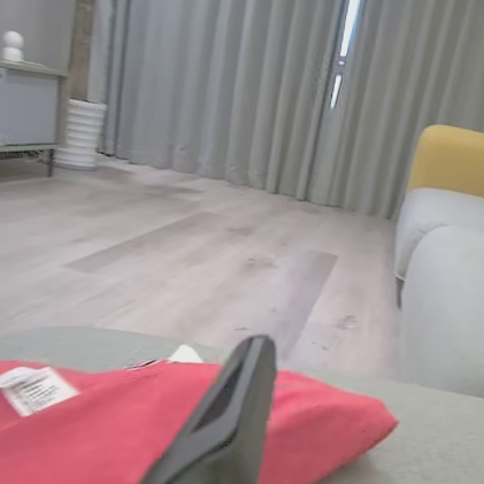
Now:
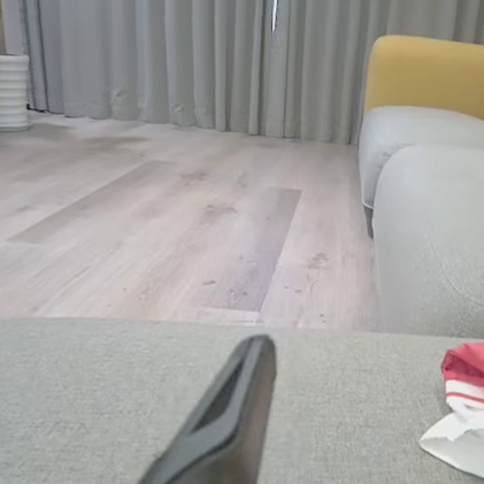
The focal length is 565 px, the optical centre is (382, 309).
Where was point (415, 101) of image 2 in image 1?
[456, 187]
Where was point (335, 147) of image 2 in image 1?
[374, 220]
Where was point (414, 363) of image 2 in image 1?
[428, 408]
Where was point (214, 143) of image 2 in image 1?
[262, 203]
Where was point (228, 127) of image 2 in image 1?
[277, 190]
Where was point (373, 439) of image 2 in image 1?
[385, 459]
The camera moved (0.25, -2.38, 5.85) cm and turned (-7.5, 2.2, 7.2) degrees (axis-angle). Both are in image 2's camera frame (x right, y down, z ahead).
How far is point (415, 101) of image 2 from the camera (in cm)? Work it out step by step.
In image 1: (456, 187)
Lens distortion: small
With the camera's turn undone = (456, 187) rotated by (7.5, -2.2, -7.2) degrees = (415, 100)
Parallax in y = 100 − 101 = -1 px, too small to triangulate
Depth ≈ 273.9 cm
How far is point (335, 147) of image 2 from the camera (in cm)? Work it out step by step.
In image 1: (374, 220)
Lens distortion: small
With the camera's turn undone = (374, 220) rotated by (7.5, -2.2, -7.2) degrees = (336, 145)
Parallax in y = 145 − 147 = -2 px, too small to triangulate
Depth ≈ 336.6 cm
